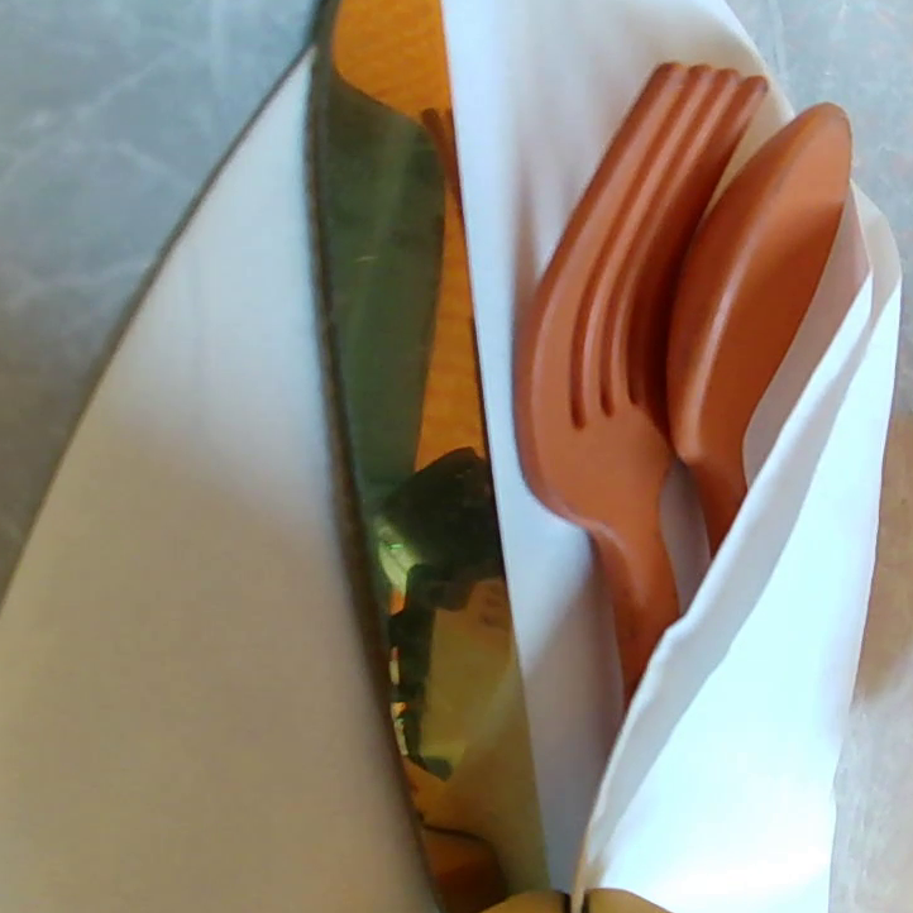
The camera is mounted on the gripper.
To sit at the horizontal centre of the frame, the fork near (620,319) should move left.
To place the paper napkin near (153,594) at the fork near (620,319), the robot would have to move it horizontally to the right in the image.
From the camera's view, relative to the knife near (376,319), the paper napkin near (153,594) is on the left.
